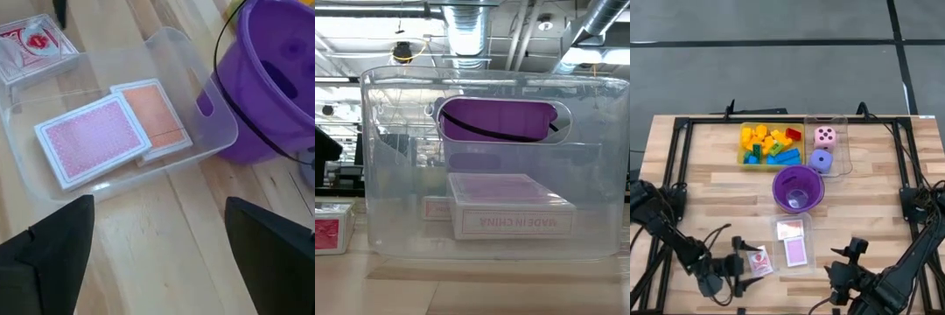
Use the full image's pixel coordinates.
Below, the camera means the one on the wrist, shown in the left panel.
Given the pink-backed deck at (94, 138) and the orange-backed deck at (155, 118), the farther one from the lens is the orange-backed deck.
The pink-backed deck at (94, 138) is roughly 4 in across.
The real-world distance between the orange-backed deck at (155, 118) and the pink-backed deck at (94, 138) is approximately 3 in.
